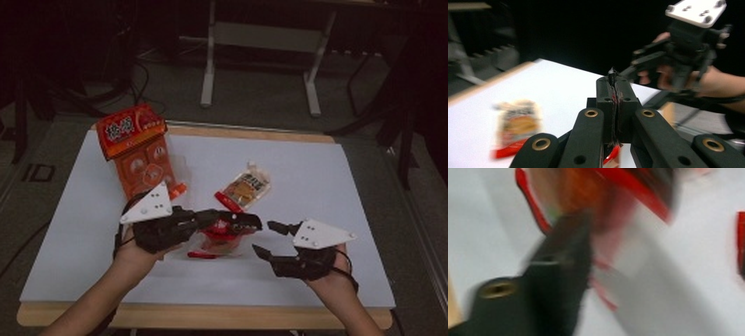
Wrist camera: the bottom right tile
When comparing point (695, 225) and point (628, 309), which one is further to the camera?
point (695, 225)

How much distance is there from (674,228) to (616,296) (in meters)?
0.098

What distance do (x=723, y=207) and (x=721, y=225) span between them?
0.096ft

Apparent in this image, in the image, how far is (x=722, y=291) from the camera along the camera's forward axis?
10.66 inches

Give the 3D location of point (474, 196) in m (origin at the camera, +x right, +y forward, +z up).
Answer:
(-0.124, 0.342, 0.058)

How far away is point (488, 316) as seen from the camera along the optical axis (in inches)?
2.48

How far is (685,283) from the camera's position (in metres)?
0.276

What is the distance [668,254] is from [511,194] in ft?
0.575

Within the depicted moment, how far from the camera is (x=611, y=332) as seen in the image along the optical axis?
0.818 feet

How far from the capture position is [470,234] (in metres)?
0.309

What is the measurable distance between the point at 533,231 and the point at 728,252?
18.8 cm

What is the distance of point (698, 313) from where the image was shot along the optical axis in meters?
0.258

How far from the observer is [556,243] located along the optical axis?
8.0cm

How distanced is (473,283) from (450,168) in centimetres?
16.5

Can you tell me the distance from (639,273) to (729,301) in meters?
0.081

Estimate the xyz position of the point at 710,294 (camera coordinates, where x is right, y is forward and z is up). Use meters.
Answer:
(0.098, 0.269, -0.037)

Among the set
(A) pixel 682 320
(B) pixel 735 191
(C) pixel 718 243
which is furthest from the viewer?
(B) pixel 735 191

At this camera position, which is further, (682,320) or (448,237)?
(448,237)

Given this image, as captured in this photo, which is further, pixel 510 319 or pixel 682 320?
pixel 682 320

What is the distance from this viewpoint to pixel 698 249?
30.0 centimetres

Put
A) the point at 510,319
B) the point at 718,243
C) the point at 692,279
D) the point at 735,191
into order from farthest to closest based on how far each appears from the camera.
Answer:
the point at 735,191 > the point at 718,243 > the point at 692,279 > the point at 510,319

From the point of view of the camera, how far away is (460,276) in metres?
0.281

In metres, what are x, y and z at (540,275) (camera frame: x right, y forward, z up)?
(-0.012, 0.072, -0.005)
